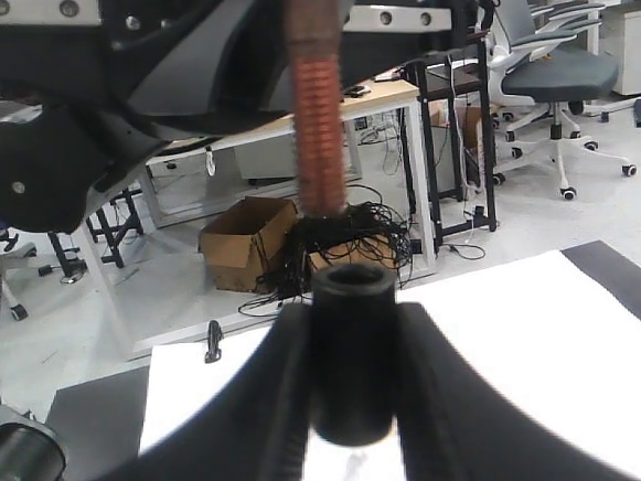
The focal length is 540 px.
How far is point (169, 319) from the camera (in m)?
2.154
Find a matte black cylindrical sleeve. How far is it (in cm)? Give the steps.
Location: (353, 349)
Edges: (354, 262), (354, 447)
Span in the image = 447 - 262 = 185 px
True span ~ 3.6 cm
Depth = focal length * true span / span in the image = 540 * 3.6 / 185 = 10.5 cm
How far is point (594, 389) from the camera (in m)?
0.578
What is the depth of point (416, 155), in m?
2.004
